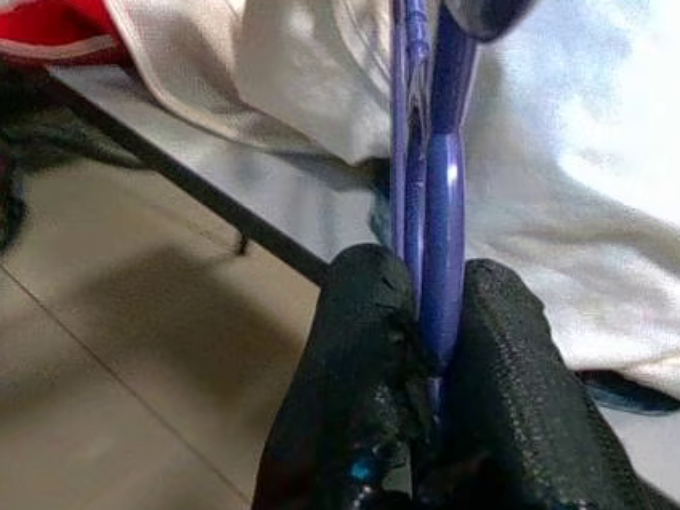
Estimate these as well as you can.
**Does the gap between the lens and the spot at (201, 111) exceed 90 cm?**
no

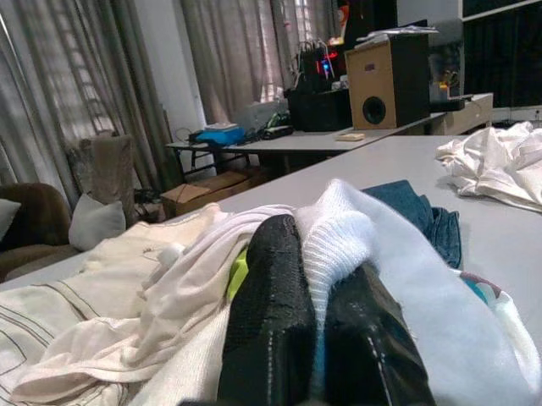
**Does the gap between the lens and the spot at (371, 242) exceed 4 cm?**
yes

